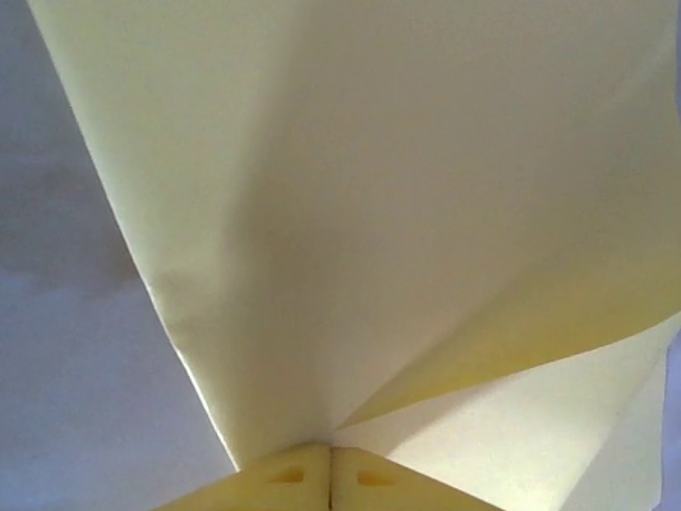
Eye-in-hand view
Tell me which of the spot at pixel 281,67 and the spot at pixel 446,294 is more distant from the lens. the spot at pixel 446,294
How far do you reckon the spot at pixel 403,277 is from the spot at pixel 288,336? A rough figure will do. around 2 centimetres
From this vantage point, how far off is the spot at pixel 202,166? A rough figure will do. around 7 centimetres
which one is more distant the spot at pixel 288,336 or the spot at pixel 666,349 the spot at pixel 666,349
